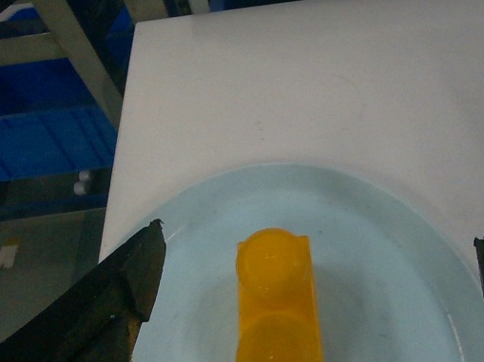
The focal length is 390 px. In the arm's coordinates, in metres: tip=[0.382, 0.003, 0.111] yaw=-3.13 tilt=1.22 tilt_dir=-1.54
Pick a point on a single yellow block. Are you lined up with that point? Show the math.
Single yellow block: pixel (276, 303)
Where the gripper would land if lowered straight down: (322, 306)
Gap right in the image: about -0.016 m
Gap up in the image: about -0.001 m
Image right, in the arm's axes = (cos(yaw), sin(yaw)) = (cos(-3.13), sin(-3.13)) = (-1.000, -0.012)
Image up, in the arm's axes = (-sin(yaw), cos(yaw)) = (0.012, -1.000)
Move = gap right * image right + gap up * image up = -0.016 * (-1.000, -0.012) + (-0.001) * (0.012, -1.000) = (0.016, 0.001) m
New position = tip + move = (0.382, 0.003) + (0.016, 0.001) = (0.398, 0.004) m
Distance to move = sqrt(0.016^2 + 0.001^2) = 0.016 m
Lined up (within 0.02 m)? 0.016 < 0.02, so yes
